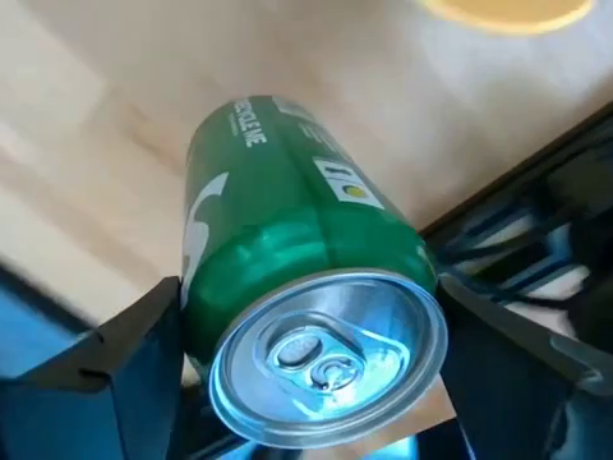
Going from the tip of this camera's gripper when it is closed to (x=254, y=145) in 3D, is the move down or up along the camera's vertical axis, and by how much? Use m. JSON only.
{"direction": "up", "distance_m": 0.042}

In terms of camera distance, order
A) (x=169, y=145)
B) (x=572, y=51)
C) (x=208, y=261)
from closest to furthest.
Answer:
(x=208, y=261) → (x=572, y=51) → (x=169, y=145)

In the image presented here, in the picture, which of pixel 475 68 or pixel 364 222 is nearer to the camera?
pixel 364 222

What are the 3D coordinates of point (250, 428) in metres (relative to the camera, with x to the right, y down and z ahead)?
(-0.013, 0.046, 0.095)

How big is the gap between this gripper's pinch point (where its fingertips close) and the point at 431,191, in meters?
0.18

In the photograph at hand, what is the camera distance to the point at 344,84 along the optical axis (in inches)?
9.47

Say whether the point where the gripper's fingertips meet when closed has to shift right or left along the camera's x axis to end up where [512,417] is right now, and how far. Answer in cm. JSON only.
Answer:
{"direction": "right", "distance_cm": 3.2}

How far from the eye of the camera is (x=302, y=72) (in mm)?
238

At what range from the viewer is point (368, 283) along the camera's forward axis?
86 millimetres

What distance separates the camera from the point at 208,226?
0.09 meters

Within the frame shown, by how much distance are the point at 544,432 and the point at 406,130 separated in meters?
0.21

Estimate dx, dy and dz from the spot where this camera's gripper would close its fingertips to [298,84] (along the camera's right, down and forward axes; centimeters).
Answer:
(-0.9, -10.3, 13.2)

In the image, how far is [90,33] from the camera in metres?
0.23

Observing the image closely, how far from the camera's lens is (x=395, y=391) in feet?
0.33

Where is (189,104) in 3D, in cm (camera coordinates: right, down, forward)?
(-7.1, -7.7, 24.9)

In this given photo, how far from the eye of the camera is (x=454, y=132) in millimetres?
252

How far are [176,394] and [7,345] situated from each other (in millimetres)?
411

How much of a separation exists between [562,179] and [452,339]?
0.616ft

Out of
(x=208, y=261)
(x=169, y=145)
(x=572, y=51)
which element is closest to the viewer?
(x=208, y=261)

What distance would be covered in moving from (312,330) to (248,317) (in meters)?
0.01

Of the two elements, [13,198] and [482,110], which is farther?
[13,198]

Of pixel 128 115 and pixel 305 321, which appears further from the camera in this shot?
pixel 128 115

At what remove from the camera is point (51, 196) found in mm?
288

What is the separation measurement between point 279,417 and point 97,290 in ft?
0.95

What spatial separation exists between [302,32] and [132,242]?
19.2 centimetres

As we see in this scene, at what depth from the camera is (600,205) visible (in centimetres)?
20.7

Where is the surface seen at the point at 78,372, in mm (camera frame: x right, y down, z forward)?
(-34, 21, 59)
